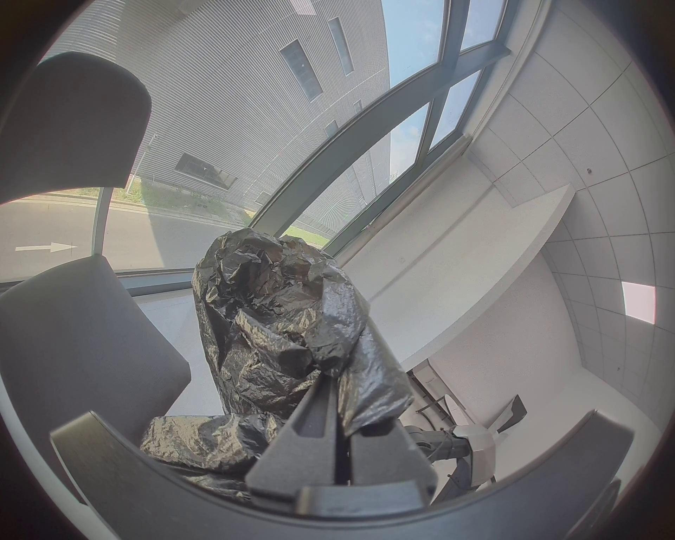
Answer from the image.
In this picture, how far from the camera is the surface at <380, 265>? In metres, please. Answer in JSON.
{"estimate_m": 2.520}
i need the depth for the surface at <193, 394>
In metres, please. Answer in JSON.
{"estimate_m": 0.517}
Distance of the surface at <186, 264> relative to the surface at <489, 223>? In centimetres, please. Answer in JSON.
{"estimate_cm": 323.0}
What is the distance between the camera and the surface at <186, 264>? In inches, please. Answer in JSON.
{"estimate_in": 32.1}
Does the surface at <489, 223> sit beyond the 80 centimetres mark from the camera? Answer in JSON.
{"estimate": true}
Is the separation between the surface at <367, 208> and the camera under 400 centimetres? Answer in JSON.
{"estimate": true}
